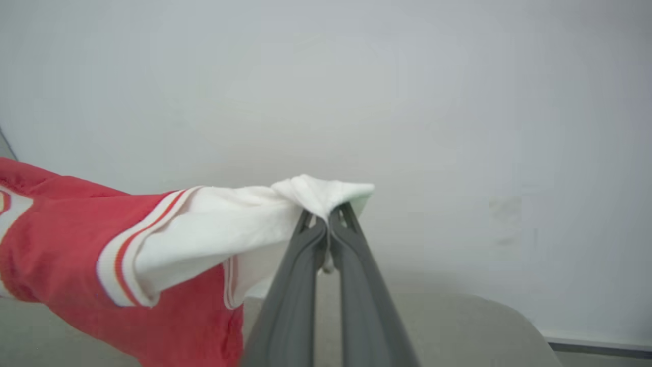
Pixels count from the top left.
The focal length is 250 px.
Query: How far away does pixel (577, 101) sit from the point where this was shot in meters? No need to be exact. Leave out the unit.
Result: 0.42
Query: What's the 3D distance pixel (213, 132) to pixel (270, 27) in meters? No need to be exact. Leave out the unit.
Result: 0.25
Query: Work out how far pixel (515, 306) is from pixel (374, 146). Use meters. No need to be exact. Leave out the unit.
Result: 0.56
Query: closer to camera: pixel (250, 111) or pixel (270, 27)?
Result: pixel (270, 27)
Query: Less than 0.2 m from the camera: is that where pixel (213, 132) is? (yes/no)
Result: no
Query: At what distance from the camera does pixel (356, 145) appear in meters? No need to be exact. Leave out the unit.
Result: 0.52
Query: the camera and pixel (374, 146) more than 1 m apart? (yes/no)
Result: no
